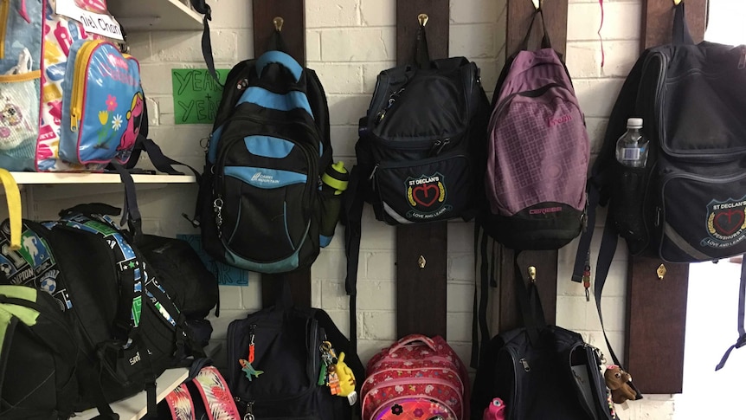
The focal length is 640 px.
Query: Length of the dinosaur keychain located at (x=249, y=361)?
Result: 0.12 m.
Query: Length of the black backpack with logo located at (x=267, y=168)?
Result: 0.50 m.
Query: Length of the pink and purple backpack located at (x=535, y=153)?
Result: 0.50 m.
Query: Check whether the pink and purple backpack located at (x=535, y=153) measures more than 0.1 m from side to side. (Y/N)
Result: Y.
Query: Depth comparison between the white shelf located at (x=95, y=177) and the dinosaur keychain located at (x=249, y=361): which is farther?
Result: The dinosaur keychain.
